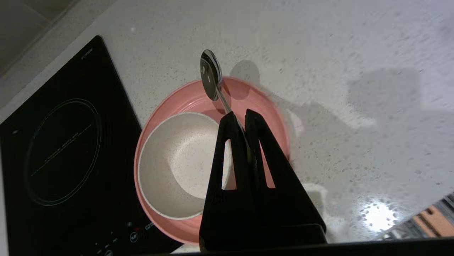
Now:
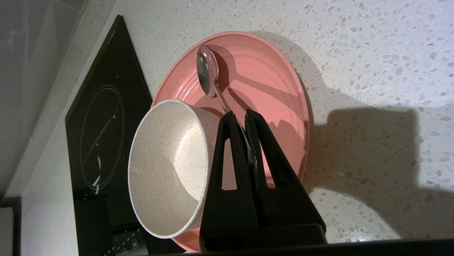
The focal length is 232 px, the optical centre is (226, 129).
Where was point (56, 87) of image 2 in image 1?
out of view
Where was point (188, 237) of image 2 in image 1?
[182, 233]
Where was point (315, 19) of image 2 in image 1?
[286, 79]
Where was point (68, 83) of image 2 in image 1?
[13, 88]
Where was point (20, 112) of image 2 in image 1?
out of view
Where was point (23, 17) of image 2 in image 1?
out of view
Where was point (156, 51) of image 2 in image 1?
[144, 76]
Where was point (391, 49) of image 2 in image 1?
[329, 105]
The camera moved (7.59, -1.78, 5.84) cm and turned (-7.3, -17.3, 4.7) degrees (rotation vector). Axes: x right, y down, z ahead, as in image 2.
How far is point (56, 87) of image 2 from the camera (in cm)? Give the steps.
In image 1: out of view, so can't triangulate
Depth by eye ≈ 57.6 cm
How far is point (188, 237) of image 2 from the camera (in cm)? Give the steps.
In image 1: (182, 233)
Lens distortion: small
Corrected for the turn = (182, 233) rotated by (7.3, 17.3, -4.7) degrees = (260, 199)
Parallax in x = 260 - 188 = 72 px
Pixels from centre = 260 - 226 = 34 px
Depth = (focal length × move right - pixels from centre × move ahead) / parallax = (232 × 7.59 - 34 × 5.84) / 72 = (1760.88 - 198.56) / 72 = 1562.32 / 72 = 21.7 cm
